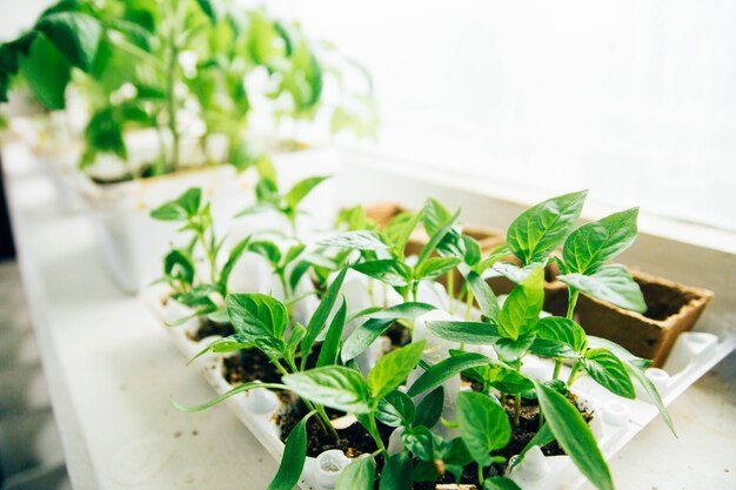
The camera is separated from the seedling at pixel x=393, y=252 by 31.1 centimetres.
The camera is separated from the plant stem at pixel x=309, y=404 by 29.9 centimetres.
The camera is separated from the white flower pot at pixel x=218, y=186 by 51.9 centimetres.
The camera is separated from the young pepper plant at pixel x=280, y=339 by 28.2 centimetres.
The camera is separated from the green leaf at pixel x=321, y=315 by 28.2 centimetres.
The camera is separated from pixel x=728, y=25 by 36.0 centimetres.
